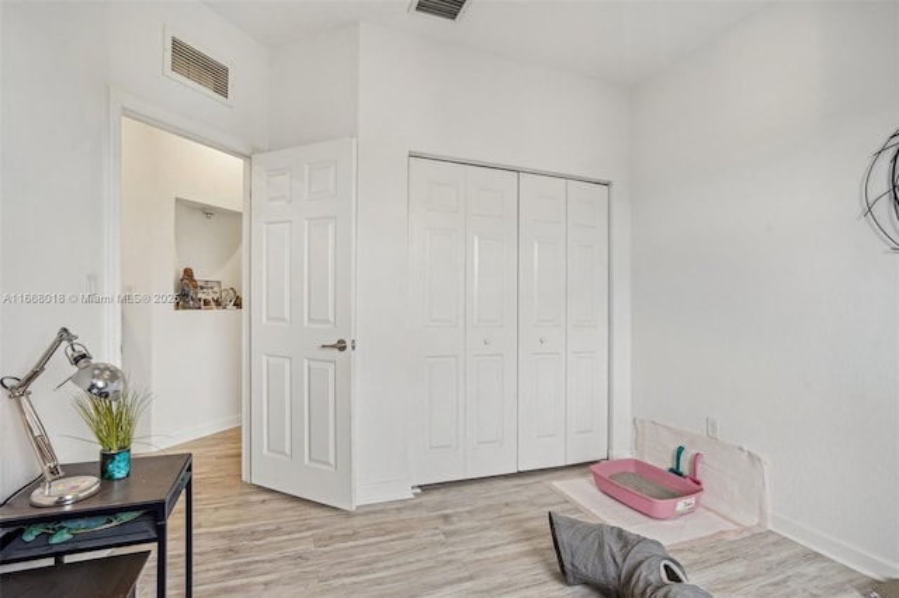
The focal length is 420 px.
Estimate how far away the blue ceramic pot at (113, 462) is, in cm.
139.6
